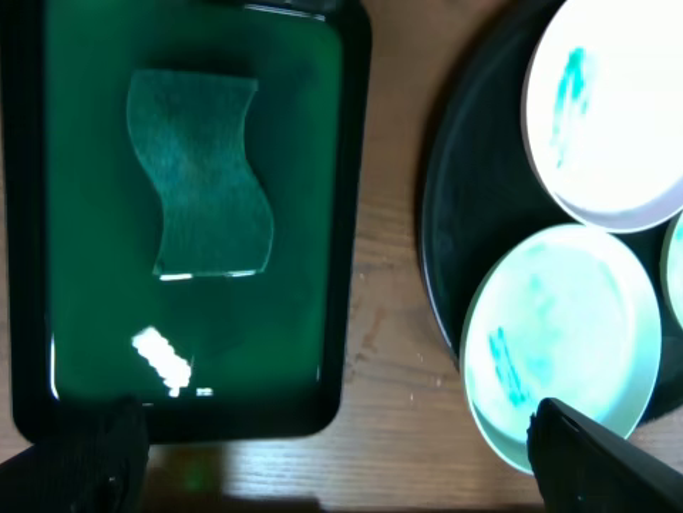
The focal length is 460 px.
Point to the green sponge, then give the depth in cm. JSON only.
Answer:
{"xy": [197, 193], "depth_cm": 26.3}

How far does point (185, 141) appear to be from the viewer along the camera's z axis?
256 millimetres

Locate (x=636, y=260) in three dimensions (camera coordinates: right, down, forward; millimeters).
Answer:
(229, 3, 357)

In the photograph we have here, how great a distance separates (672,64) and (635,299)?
0.597 feet

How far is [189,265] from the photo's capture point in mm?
268

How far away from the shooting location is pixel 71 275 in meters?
0.275

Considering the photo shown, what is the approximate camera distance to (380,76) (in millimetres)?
306

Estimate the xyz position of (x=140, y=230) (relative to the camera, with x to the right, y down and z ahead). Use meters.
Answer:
(-0.123, -0.016, 0.282)

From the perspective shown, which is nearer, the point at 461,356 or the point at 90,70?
the point at 90,70

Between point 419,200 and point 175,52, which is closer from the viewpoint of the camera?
point 175,52

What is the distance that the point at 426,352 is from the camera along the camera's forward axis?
351 millimetres

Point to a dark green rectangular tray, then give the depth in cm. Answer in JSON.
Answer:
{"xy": [23, 214], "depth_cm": 24.8}

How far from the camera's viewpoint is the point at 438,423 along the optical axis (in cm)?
36.5

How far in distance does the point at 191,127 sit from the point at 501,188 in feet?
0.715

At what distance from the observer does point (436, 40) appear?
0.312 meters

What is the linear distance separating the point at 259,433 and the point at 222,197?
158 mm

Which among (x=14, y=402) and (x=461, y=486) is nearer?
(x=14, y=402)

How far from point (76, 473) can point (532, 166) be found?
333 millimetres

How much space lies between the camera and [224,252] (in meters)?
0.271
